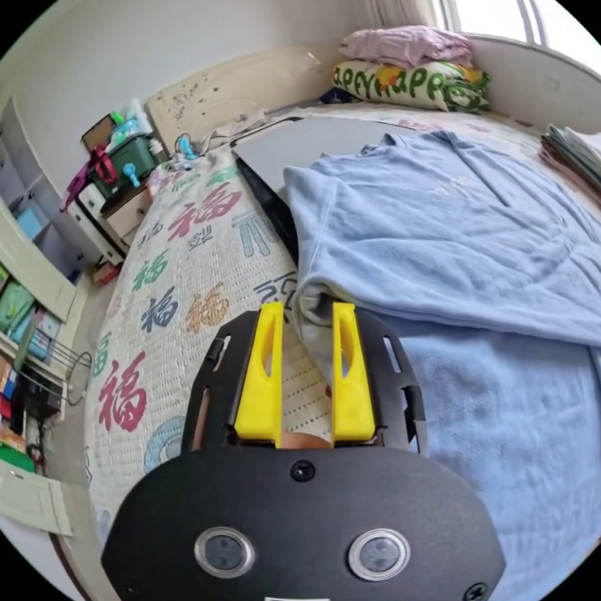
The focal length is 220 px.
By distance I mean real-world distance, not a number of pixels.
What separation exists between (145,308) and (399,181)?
58.6cm

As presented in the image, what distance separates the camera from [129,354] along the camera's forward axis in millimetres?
333

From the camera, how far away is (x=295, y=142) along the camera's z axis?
73.8cm

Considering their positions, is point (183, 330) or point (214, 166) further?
point (214, 166)

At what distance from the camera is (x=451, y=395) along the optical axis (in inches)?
6.30

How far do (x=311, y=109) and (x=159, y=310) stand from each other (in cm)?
200.6

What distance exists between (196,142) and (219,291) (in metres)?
1.821

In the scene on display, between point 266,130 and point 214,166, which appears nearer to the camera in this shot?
point 214,166

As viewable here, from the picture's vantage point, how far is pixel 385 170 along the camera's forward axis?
41.3 centimetres

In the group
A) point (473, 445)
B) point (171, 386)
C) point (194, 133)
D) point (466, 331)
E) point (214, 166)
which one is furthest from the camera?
point (194, 133)

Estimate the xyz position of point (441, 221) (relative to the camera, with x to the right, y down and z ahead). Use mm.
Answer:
(215, -121, 280)

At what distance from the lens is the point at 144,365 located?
0.304 metres

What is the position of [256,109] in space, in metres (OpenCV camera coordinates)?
(-0.447, -1.854, 1.611)

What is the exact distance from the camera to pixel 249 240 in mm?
406

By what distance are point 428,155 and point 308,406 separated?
0.607m

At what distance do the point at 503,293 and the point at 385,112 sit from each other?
134.0 centimetres

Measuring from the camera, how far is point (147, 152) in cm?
141.2

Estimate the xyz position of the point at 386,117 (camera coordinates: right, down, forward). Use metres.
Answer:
(0.425, -0.925, 0.818)

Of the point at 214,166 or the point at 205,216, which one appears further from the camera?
the point at 214,166

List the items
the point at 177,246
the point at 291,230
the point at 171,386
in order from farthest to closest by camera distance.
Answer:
the point at 177,246
the point at 291,230
the point at 171,386

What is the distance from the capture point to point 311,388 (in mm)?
218

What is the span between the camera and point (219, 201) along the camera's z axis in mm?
597

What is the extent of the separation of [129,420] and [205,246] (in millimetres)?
370
